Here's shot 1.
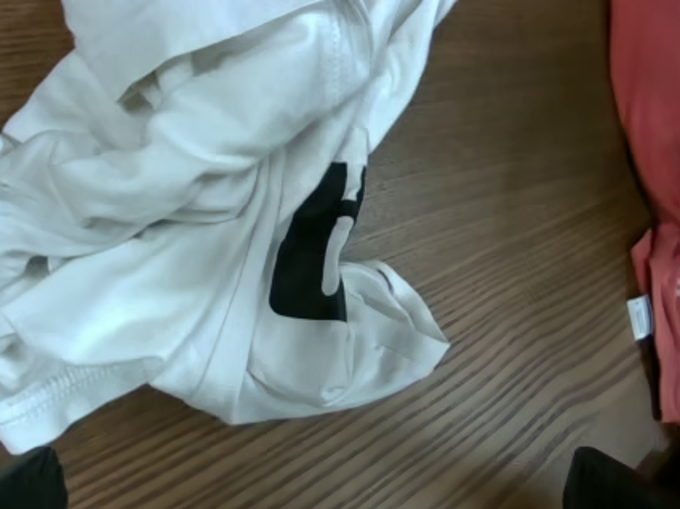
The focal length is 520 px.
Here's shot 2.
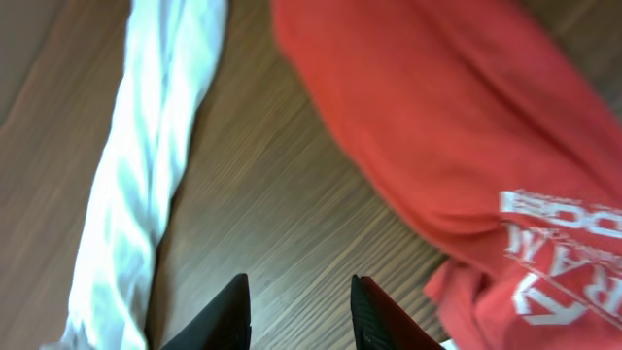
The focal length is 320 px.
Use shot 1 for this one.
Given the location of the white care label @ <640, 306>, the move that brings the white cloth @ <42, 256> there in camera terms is 358 millimeters to the right, 25 millimeters down and 246 millimeters forward.
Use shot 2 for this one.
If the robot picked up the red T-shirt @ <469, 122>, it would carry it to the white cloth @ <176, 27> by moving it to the left in the frame.
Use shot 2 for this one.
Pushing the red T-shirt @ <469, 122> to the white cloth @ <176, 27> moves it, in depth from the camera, farther
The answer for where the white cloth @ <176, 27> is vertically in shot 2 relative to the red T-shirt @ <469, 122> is up.
